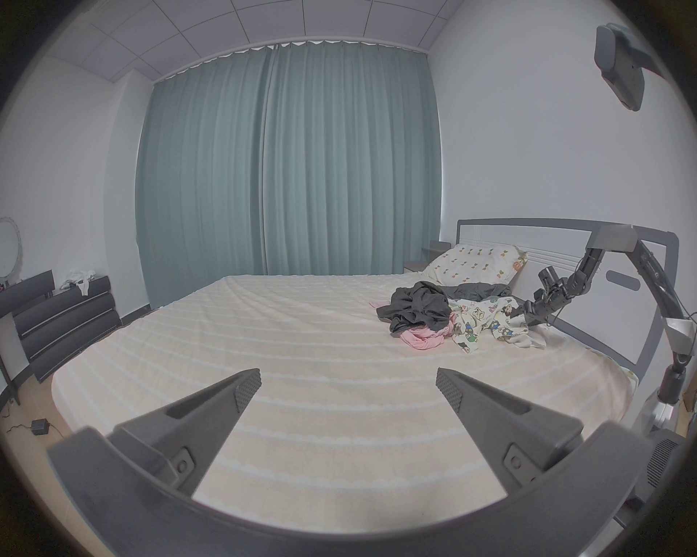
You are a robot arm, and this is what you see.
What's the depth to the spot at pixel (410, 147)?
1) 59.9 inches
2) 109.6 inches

1

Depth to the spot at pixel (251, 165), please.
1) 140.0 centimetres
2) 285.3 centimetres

1

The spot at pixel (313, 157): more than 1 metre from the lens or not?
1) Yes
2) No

1

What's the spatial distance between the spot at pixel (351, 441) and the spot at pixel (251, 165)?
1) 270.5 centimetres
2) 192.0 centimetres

2

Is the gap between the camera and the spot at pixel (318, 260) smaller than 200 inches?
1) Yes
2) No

1

